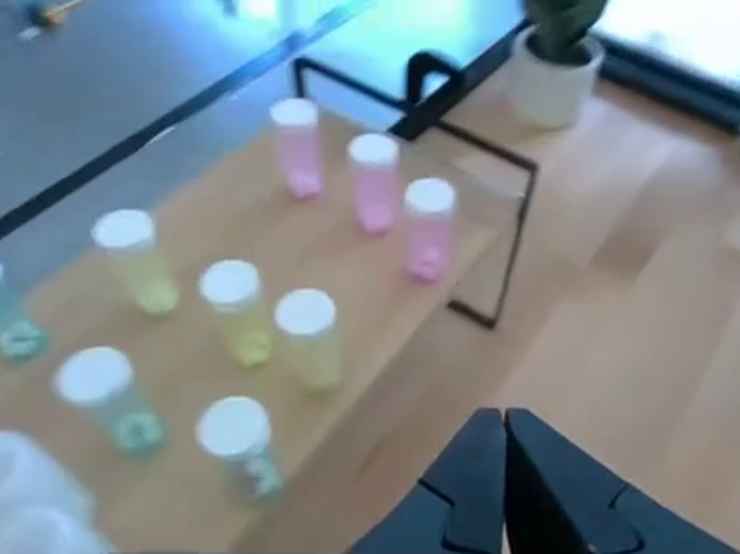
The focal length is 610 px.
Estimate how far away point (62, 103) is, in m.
2.088
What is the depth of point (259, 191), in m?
0.408
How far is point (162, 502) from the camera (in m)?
0.285
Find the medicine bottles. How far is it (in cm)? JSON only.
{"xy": [308, 335], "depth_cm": 27.4}
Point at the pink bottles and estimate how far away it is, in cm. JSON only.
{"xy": [377, 180], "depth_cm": 35.6}
